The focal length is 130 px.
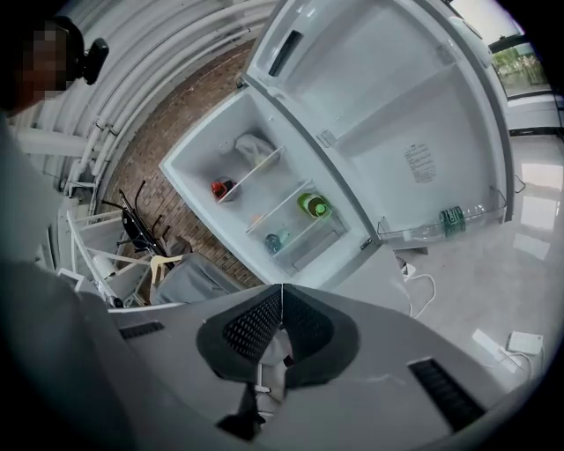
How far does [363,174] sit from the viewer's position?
13.00 inches

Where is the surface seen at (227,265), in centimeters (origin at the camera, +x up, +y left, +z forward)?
(-35.6, 46.6, 105.6)

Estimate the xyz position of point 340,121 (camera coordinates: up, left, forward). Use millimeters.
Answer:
(253, -142, 266)

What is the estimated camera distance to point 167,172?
0.400 meters

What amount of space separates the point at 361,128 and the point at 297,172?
48.1cm

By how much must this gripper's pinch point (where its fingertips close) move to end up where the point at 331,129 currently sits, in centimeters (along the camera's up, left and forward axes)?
(29.5, -13.3, 18.4)

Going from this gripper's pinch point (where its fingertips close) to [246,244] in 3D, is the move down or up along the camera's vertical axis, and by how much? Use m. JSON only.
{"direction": "down", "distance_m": 0.036}

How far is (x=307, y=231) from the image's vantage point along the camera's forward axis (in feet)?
2.078

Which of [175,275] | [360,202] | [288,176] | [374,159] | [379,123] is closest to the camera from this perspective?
[379,123]

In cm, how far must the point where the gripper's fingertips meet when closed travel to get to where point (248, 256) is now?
41.4

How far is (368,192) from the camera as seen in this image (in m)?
0.353

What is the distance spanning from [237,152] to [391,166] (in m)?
0.770

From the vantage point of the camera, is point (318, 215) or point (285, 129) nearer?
point (285, 129)

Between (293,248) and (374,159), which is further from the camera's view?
(293,248)

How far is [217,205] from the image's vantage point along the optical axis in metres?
0.563

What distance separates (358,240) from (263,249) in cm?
45.9

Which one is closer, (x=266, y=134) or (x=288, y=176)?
(x=266, y=134)

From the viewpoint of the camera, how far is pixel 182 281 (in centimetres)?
55.7

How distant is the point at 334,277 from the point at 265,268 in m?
0.291

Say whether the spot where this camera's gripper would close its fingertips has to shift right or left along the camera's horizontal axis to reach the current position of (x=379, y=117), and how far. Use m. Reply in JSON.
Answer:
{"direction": "right", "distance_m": 0.222}

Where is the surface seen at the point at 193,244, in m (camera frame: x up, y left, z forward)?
(-0.176, 0.752, 0.995)

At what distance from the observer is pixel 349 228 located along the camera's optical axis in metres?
0.622

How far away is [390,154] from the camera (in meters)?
0.249

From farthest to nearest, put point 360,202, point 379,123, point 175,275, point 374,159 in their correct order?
1. point 175,275
2. point 360,202
3. point 374,159
4. point 379,123

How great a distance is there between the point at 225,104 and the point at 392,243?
30.44 inches

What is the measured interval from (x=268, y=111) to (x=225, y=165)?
0.463 m

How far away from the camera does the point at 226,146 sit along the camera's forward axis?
58.8cm
